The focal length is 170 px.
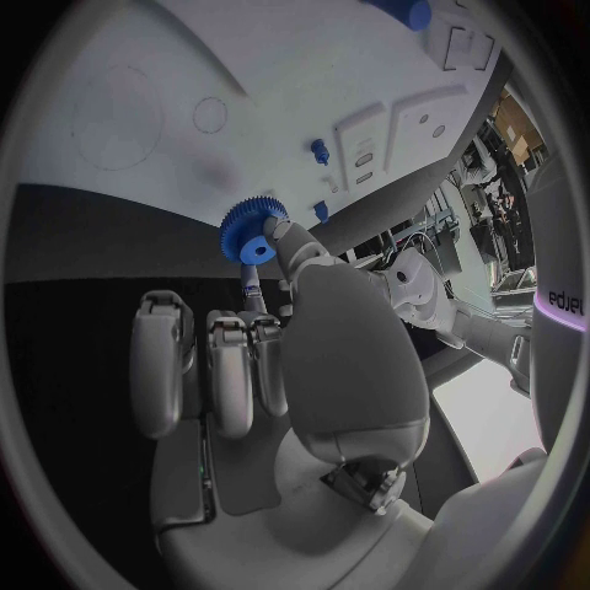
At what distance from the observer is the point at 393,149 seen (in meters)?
0.152

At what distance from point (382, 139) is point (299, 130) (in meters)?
0.108

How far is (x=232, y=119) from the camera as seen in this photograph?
85 millimetres

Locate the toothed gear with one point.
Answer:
(252, 229)

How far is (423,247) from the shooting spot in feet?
4.041

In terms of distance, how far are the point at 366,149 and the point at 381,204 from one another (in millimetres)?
232

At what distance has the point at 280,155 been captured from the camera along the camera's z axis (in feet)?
0.436

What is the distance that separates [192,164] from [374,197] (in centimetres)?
31.7

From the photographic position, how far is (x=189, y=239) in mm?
185

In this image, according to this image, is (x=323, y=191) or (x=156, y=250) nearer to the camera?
(x=156, y=250)

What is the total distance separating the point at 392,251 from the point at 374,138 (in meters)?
1.323

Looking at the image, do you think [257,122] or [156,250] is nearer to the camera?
[257,122]

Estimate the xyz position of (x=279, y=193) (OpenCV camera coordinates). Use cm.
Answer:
(-1.3, -9.7, 18.3)

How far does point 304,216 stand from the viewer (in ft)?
0.849

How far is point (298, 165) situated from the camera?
0.152 m

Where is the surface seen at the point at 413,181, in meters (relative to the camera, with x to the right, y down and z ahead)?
(0.264, -0.196, 0.266)

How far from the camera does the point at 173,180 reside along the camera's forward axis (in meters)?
0.102

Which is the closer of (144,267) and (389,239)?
(144,267)
